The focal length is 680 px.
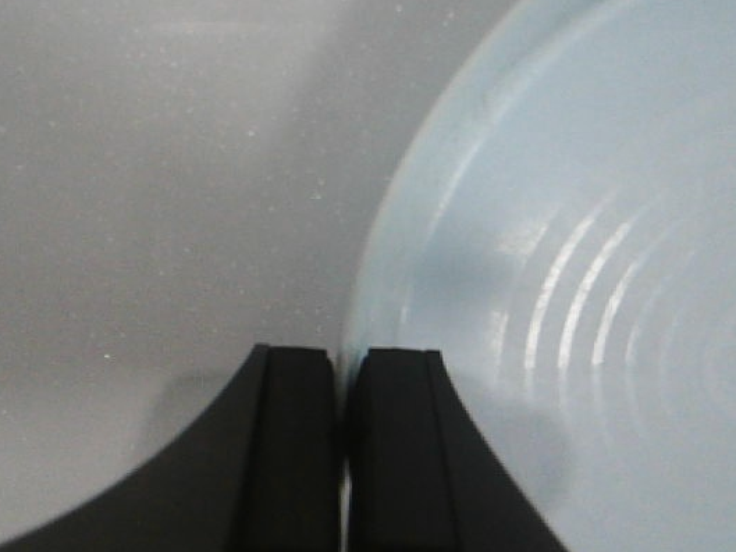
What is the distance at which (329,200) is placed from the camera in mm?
127

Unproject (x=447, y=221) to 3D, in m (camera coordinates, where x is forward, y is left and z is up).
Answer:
(0.129, -0.015, 0.010)

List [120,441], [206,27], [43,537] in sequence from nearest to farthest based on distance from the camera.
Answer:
[43,537] < [206,27] < [120,441]

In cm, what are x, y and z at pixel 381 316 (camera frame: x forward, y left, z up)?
(13.3, -0.3, -0.8)

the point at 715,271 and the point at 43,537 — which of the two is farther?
the point at 715,271

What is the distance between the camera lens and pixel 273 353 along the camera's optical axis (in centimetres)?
11.0

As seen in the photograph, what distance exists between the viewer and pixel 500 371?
137 millimetres

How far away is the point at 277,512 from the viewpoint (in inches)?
3.00

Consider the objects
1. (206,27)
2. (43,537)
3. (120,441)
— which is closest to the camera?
(43,537)

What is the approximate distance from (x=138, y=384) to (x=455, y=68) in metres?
0.085

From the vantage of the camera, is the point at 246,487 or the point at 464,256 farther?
the point at 464,256

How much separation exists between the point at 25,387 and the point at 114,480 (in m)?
0.026

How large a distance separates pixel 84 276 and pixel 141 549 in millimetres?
72

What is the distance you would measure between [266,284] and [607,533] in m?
0.090

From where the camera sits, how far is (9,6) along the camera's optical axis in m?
0.111

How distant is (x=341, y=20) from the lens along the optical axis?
118 mm

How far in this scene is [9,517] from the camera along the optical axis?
5.41 inches

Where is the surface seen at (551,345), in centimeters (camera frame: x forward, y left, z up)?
(13.6, -3.6, -1.4)

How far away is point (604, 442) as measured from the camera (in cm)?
14.3

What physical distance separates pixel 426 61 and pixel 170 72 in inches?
1.78

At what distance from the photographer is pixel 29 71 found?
11.4cm

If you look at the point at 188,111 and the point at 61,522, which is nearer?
the point at 61,522
